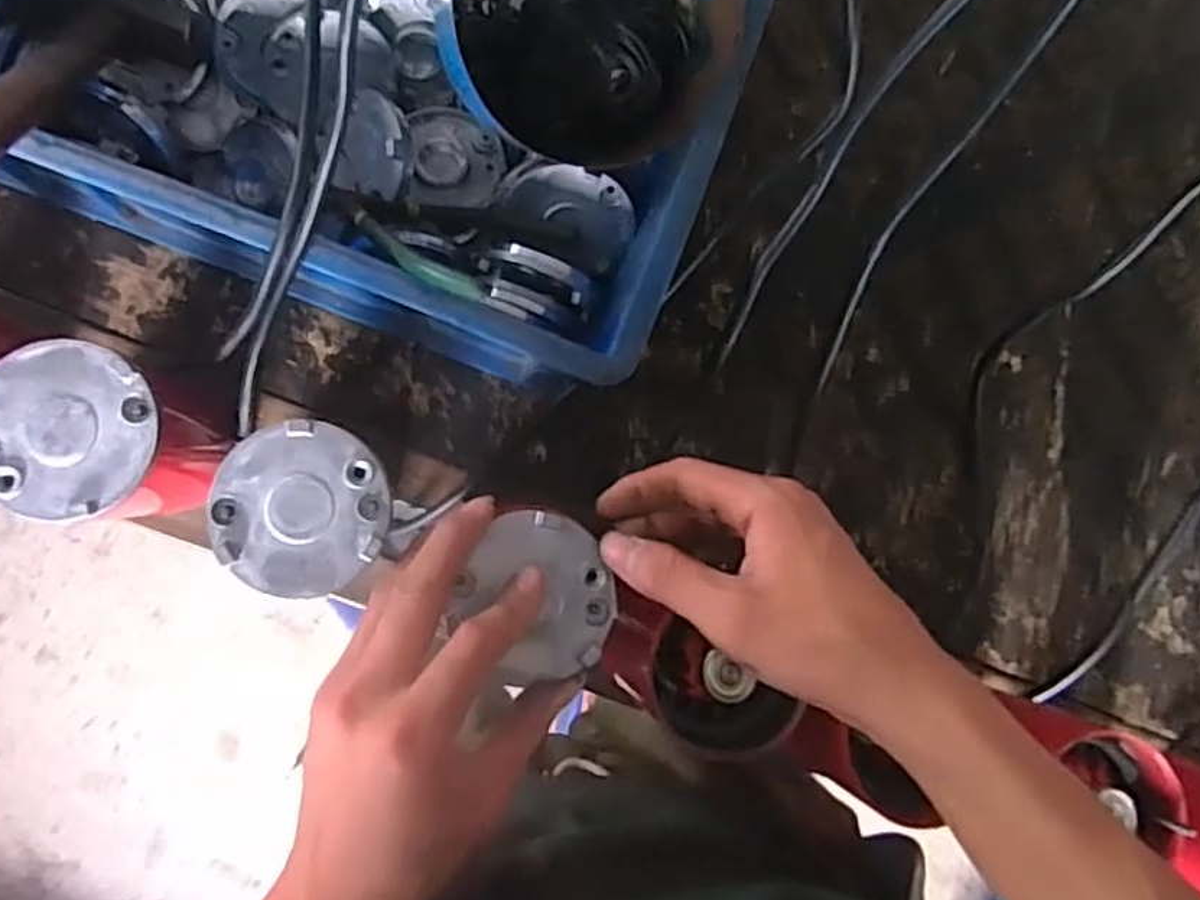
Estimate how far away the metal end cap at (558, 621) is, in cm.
37.2
